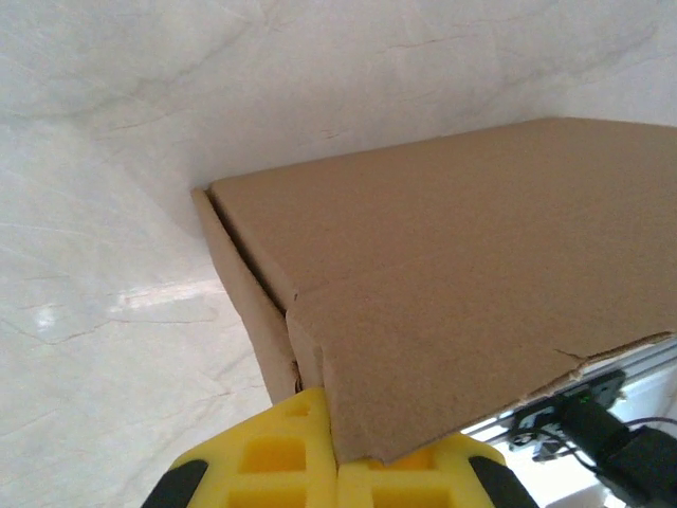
the depth at the spot at pixel column 40, row 105? Report lengths in centimeters. A rough figure will do. -> 19 cm
Would you say the spot at pixel column 622, row 398 or the spot at pixel column 152, row 449 is farther from the camera? -> the spot at pixel column 622, row 398
Which one is deeper in the image, the spot at pixel column 621, row 429 or the spot at pixel column 527, row 476? -> the spot at pixel column 527, row 476
Depth ordering question: the spot at pixel column 533, row 288 in front of the spot at pixel column 525, row 114 relative to the camera? -> yep
Find the real distance, not the image one, between the spot at pixel column 622, row 398 and the spot at pixel column 527, row 476. Report lengths in centimeters. A rough figure will do. -> 19 cm
In three-dimensional space, how far apart are the spot at pixel column 152, row 449 and the spot at pixel column 525, row 114? Report lengths in centimeters. A rough figure will do. -> 37 cm
